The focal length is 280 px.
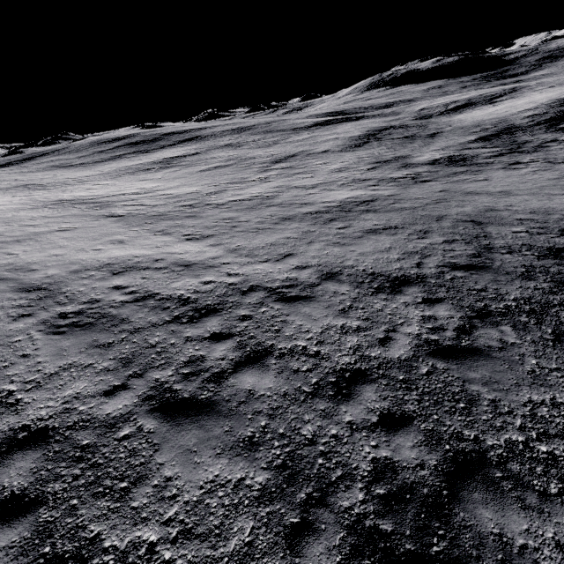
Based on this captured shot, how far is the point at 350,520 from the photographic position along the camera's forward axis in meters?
3.92

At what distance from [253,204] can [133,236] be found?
6.79m

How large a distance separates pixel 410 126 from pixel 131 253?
132 ft

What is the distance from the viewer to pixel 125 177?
3250 cm

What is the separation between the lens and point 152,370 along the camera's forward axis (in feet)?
19.8

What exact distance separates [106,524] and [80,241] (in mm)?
11491

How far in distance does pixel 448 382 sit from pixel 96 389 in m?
7.04

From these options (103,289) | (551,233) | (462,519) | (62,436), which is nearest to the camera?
(462,519)

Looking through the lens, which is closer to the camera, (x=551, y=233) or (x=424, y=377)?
(x=424, y=377)

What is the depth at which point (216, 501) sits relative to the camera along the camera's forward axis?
13.4ft

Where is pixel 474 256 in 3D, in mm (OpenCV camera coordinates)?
(6636, -896, 9719)

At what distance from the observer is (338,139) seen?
35.6 metres

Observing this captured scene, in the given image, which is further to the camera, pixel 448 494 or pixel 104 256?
pixel 104 256

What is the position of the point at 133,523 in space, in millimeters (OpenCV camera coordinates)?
(-2030, 3295, 3855)

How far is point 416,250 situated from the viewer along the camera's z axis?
10336mm

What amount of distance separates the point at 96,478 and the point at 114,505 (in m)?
0.54

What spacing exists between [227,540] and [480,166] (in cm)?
2394

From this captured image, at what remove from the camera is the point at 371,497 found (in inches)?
163

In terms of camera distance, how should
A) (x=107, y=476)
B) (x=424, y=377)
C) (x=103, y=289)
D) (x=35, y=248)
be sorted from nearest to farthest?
(x=107, y=476)
(x=424, y=377)
(x=103, y=289)
(x=35, y=248)

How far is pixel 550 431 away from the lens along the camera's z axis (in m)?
4.84

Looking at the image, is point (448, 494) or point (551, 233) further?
point (551, 233)

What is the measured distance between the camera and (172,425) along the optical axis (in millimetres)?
5035

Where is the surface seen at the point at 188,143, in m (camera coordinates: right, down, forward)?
(-19.47, -28.79, 58.50)
